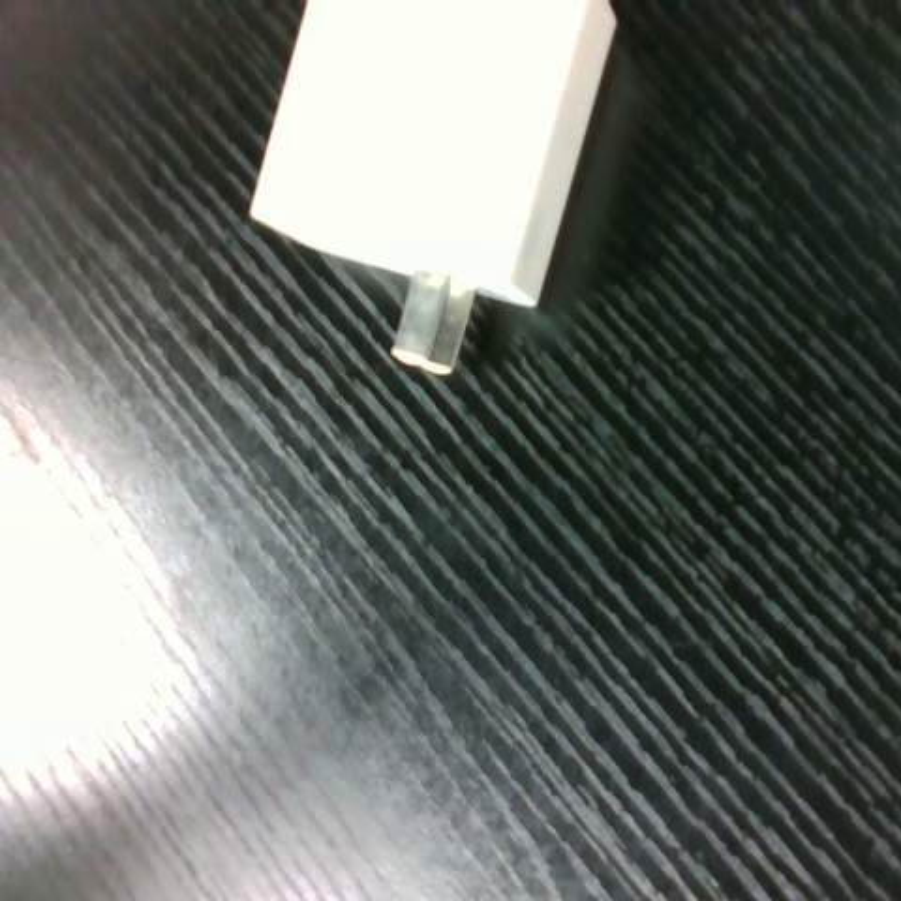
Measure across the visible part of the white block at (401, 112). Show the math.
True size ≈ 4.9 cm
Edge pixels: (286, 80), (577, 161)
Size in the image = sqrt((577 - 286)^2 + (161 - 80)^2) = 302 px
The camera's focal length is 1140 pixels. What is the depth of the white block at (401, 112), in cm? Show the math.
Distance from the camera = focal length * true size / size in the image = 1140 * 4.9 / 302 = 18.5 cm
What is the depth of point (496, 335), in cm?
19.9
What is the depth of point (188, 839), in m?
0.203
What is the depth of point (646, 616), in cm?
19.1
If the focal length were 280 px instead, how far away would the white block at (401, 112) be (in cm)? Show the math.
Distance from the camera = focal length * true size / size in the image = 280 * 4.9 / 302 = 4.5 cm
